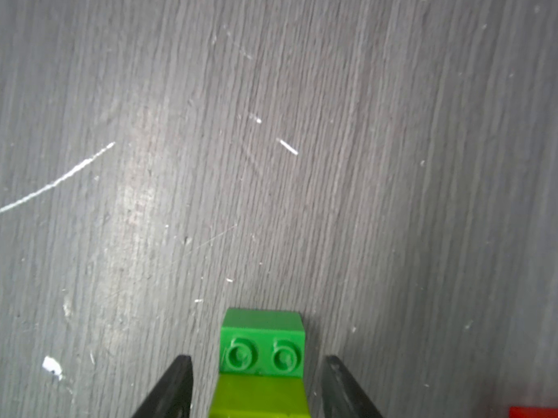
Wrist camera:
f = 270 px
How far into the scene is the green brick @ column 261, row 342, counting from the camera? 10.0cm
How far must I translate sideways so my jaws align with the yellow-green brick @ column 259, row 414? left: 0.2cm
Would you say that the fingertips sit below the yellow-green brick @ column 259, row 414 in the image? no
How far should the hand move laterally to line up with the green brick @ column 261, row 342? left: 0.2cm
